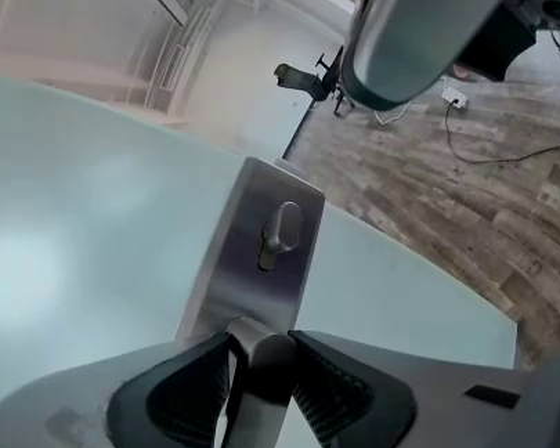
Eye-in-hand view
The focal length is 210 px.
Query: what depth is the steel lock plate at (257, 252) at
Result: 12.4 cm.
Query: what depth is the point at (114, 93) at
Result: 281.9 cm.
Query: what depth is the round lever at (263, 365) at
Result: 7.9 cm.
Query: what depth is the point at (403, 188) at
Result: 136.4 cm.
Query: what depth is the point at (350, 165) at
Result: 211.9 cm.
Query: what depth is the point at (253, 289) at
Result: 11.9 cm.
